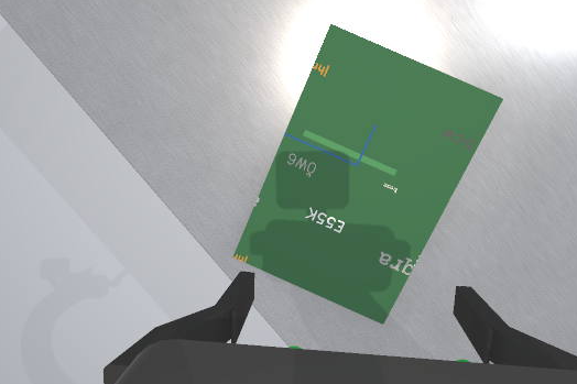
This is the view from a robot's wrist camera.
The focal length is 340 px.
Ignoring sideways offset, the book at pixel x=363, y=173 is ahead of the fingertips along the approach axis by 18.9cm.
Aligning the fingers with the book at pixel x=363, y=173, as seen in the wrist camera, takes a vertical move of 1.5cm up.
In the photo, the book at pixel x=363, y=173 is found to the right of the gripper.
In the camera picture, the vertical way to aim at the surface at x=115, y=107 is up.
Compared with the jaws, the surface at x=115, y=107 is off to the left.
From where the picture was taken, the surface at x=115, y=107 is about 33.7cm away.
